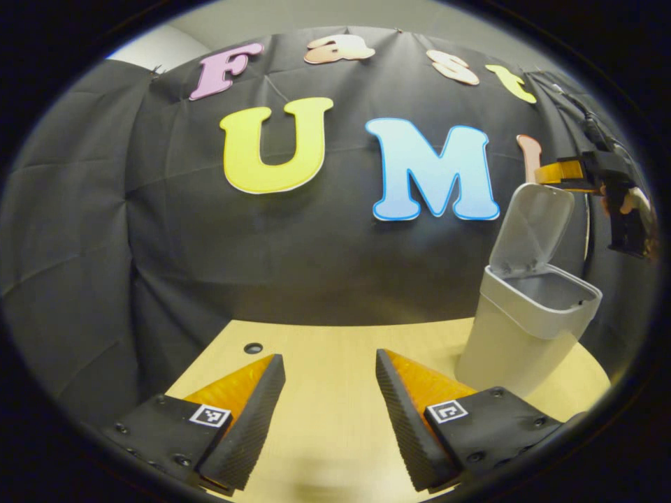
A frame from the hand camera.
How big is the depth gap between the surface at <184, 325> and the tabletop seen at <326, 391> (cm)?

By about 29.9 cm.

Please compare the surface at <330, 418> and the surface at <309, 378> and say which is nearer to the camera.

The surface at <330, 418> is closer.

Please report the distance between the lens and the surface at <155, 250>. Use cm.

Estimated at 63.8 cm.

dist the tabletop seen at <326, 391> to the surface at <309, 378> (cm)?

The distance is about 6.0 cm.

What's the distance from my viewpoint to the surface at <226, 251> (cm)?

Maybe 62.0 cm.

